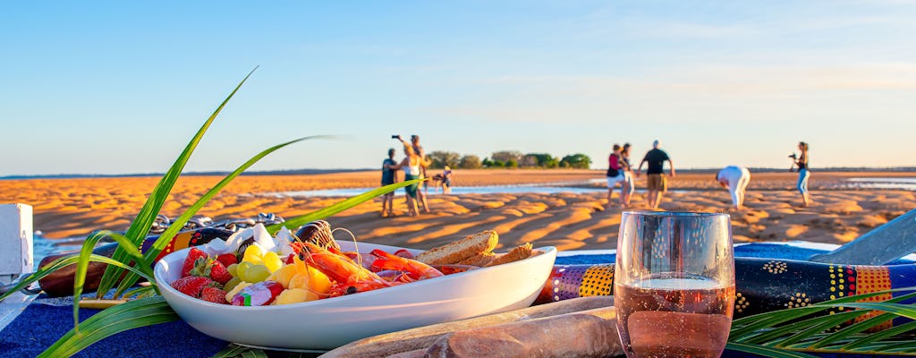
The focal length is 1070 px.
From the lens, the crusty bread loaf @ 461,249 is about 103.8 cm away.
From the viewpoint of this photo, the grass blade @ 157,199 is 104.9 cm away.
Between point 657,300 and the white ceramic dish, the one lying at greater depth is the white ceramic dish.
